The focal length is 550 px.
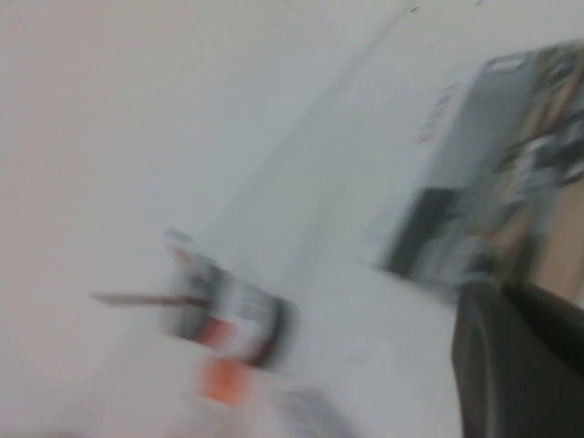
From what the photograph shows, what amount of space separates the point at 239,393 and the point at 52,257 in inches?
20.09

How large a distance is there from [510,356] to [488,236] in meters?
0.325

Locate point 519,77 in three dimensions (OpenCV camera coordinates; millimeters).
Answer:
(191, -121, 452)

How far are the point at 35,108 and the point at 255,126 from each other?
31.3 cm

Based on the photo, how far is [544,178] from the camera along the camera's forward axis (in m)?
0.372

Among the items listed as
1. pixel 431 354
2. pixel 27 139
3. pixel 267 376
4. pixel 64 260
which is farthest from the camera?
pixel 64 260

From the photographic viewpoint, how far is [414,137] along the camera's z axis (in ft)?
1.805

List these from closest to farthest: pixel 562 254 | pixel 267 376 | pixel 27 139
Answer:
pixel 562 254
pixel 267 376
pixel 27 139

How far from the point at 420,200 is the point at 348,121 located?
264 mm

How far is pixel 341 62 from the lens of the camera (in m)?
0.796

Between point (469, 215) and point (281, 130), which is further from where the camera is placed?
point (281, 130)

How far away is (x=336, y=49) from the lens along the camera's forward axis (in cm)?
78.4

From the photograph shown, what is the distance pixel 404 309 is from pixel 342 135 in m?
0.334

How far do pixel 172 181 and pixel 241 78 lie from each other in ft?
0.688

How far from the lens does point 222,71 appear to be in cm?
79.0

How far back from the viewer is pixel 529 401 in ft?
0.242

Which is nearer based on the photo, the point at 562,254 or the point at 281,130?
the point at 562,254

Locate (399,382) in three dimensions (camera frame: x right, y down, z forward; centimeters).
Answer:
(8.4, 11.6, 40.7)

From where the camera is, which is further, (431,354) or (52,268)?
(52,268)

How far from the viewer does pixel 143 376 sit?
980 mm

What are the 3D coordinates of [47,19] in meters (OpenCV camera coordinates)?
(-0.300, -0.261, 0.705)

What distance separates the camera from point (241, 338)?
0.570m

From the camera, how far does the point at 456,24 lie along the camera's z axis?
59.5cm
